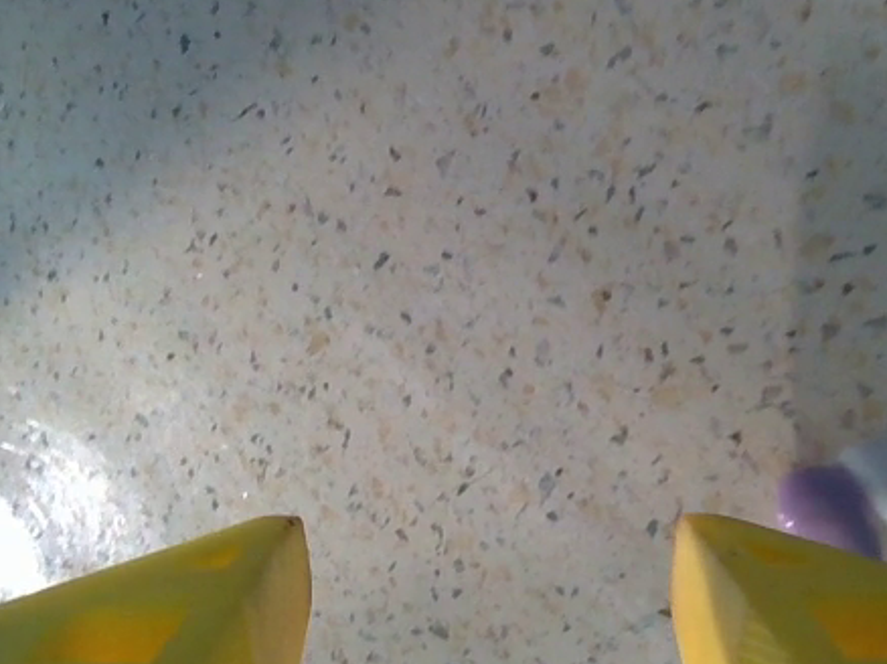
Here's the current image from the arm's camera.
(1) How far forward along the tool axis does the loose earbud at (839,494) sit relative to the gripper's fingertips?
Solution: Approx. 30 mm
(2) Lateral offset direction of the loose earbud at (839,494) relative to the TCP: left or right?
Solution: Right
